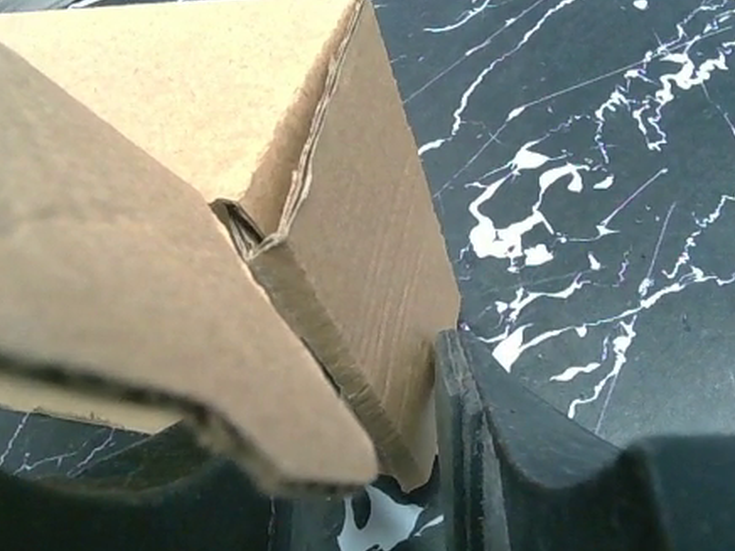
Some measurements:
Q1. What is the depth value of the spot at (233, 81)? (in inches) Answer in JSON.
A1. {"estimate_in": 3.8}

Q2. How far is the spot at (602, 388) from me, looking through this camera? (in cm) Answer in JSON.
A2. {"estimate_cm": 16.1}

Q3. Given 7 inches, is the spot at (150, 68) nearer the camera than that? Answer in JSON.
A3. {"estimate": true}

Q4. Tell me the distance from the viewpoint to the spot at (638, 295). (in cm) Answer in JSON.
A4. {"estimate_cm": 17.0}

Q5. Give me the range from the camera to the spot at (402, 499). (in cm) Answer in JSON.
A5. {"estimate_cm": 16.3}

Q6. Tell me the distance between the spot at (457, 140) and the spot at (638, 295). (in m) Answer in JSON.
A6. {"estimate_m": 0.076}

